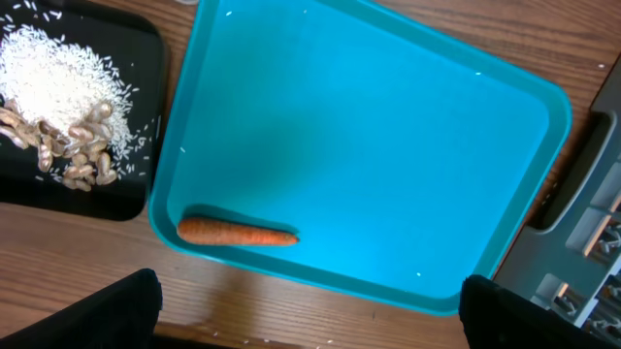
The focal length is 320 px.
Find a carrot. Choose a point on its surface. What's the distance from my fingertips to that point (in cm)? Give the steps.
Where the fingertips would meet: at (308, 287), depth ≈ 9.5 cm
Carrot: at (199, 231), depth ≈ 32.7 cm
Ahead = object depth - fingertip depth = 32.7 - 9.5 = 23.2 cm
Right of the fingertips ≈ -11.5 cm
Down from the fingertips ≈ 2.4 cm
Total distance = √(ahead² + right² + down²) = √(23.2² + (-11.5)² + 2.4²) = 26.0 cm
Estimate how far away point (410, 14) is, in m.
0.31
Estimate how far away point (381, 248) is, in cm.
38.2
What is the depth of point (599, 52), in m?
0.35
